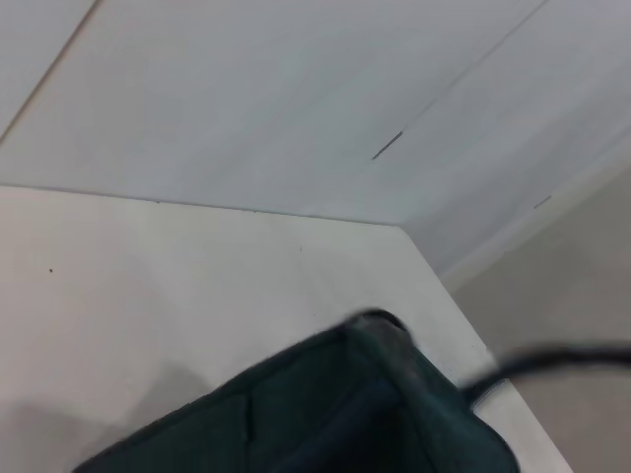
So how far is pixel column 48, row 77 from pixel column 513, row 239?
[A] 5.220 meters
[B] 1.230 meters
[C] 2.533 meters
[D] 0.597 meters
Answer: [B]
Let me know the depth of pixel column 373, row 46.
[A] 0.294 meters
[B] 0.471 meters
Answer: [B]
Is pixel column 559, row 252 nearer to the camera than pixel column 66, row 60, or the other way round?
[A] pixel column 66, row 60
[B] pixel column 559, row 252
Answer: [A]
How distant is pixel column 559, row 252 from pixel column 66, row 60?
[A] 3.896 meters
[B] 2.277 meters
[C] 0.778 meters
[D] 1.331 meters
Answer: [D]
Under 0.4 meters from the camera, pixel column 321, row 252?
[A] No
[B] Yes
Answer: [A]
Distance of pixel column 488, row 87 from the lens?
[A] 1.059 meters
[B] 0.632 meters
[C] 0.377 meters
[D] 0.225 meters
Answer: [B]
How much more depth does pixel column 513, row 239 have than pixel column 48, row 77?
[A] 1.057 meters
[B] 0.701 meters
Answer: [A]
